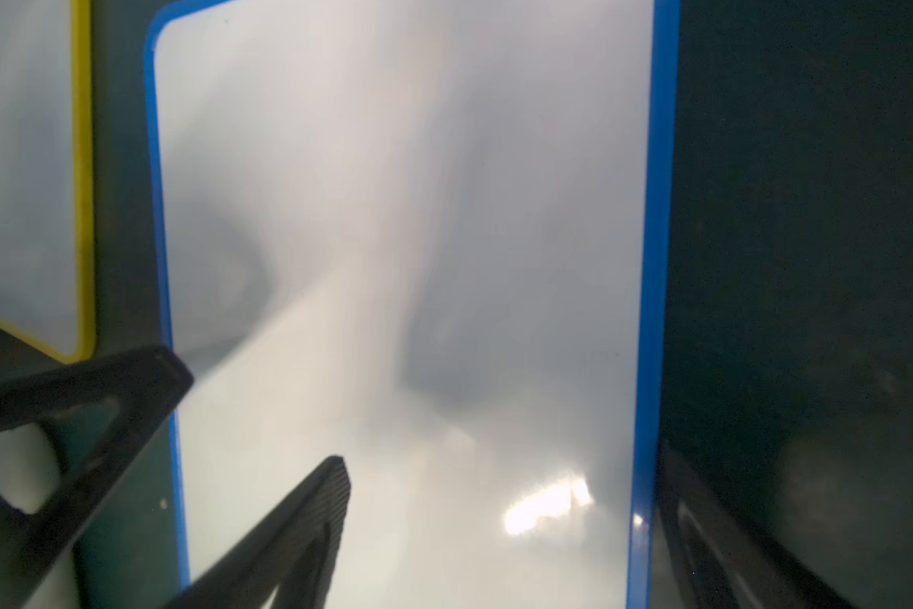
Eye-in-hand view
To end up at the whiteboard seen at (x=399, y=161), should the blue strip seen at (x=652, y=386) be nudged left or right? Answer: left
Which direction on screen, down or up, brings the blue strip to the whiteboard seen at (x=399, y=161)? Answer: up
